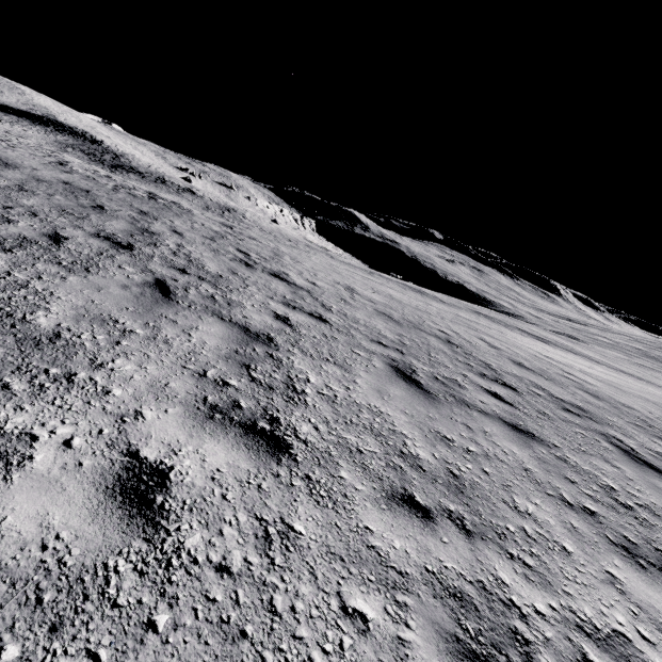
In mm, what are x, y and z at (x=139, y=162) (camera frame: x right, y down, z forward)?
(-43150, -37876, 77250)

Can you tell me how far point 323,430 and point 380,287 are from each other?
44.2 feet

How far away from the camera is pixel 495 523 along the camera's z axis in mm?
2937

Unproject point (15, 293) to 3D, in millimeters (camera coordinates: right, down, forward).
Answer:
(-3468, -408, 3773)

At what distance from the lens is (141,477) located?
7.15 ft

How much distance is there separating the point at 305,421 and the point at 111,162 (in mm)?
82474

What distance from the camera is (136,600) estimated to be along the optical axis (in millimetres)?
1554

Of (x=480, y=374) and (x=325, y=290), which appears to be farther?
(x=325, y=290)

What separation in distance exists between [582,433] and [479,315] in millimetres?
46065

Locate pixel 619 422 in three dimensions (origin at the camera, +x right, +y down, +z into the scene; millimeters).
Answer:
(6244, 1985, 7323)

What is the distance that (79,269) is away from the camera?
197 inches

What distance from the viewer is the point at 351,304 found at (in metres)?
9.20

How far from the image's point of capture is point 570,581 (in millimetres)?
2599

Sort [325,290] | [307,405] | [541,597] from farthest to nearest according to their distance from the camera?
[325,290]
[307,405]
[541,597]

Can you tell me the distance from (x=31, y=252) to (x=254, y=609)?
5.74 meters

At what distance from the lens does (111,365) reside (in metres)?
3.18

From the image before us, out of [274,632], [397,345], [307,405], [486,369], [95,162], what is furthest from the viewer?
[95,162]

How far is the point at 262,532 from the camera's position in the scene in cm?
210

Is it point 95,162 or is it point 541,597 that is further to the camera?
point 95,162

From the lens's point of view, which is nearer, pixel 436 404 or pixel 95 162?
pixel 436 404

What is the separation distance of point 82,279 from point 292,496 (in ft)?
14.0

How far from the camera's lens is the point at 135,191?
1524cm

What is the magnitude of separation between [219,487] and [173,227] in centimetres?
987
